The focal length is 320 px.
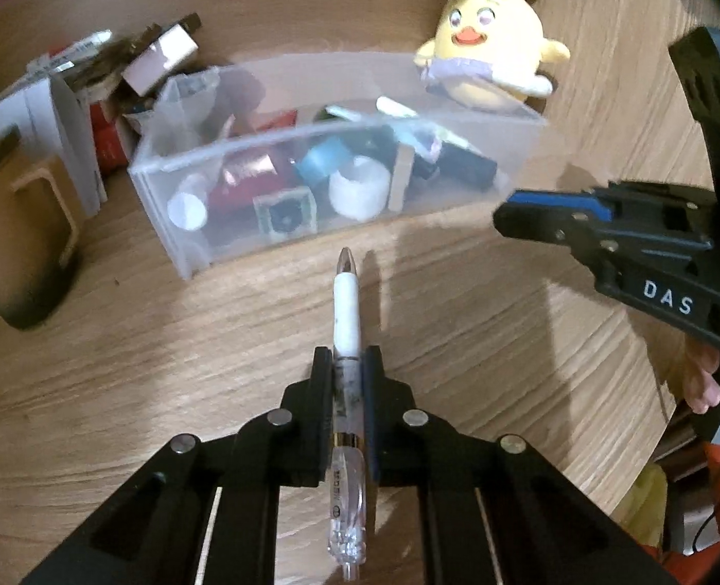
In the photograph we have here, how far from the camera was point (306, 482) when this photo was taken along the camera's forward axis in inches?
2.55

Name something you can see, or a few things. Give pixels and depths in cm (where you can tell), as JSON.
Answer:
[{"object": "white pen", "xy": [346, 314], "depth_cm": 12.9}, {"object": "clear plastic bin", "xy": [513, 166]}]

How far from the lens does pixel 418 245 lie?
19.3 centimetres

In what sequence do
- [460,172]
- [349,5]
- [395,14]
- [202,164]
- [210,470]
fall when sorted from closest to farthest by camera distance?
[210,470] → [202,164] → [460,172] → [349,5] → [395,14]

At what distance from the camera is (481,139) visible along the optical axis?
0.553 feet

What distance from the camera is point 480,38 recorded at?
0.843 ft

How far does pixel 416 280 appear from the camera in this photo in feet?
0.58

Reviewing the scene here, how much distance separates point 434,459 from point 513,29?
1.354ft

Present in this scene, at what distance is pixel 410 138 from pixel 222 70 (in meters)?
0.18

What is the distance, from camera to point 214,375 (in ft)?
0.45

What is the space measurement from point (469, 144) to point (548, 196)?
2.43 inches

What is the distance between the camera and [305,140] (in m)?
0.13

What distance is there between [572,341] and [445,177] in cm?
13.1

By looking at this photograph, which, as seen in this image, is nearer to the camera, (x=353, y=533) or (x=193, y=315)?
(x=353, y=533)

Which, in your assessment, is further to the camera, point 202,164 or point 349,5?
point 349,5

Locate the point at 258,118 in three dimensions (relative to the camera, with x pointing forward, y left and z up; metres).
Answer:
(0.247, 0.093, 0.159)

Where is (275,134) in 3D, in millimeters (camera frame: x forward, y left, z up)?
(122, 37, 69)

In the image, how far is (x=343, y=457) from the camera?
0.10 m
